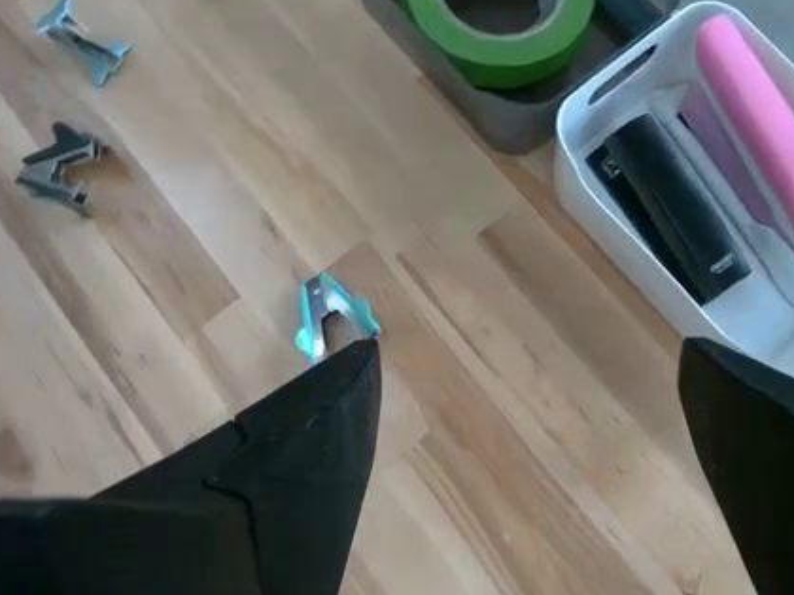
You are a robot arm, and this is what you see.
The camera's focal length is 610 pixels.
Give the horizontal direction the pink stapler located at column 774, row 144 has to move in to be centred in the image. Answer: left
Would moving the gripper left take it away from the black stapler located at column 679, row 201? Answer: Yes.
Determine whether a 13 cm forward translation of the gripper moves the fingertips beyond the point level with the pink stapler located at column 774, row 144. Answer: No.
